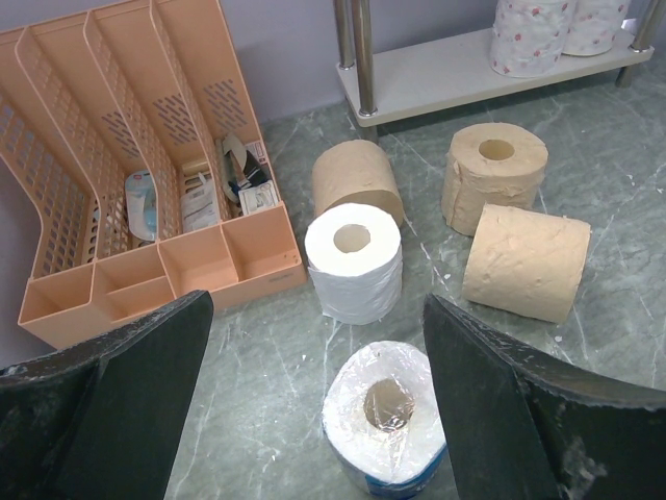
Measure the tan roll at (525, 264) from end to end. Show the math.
True size ≈ 10.7 cm
Opposite edges: (514, 312), (538, 214)
Size in pixels = √((538 - 514)² + (312 - 214)²) = 101 px
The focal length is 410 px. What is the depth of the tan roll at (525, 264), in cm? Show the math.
Depth = focal length · true size / size in pixels = 410 · 10.7 / 101 = 43.4 cm
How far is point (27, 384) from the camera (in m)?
0.067
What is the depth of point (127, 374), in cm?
9.5
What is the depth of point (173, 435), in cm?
12.0
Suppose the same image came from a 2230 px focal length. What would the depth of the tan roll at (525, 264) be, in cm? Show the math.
Depth = focal length · true size / size in pixels = 2230 · 10.7 / 101 = 236.2 cm
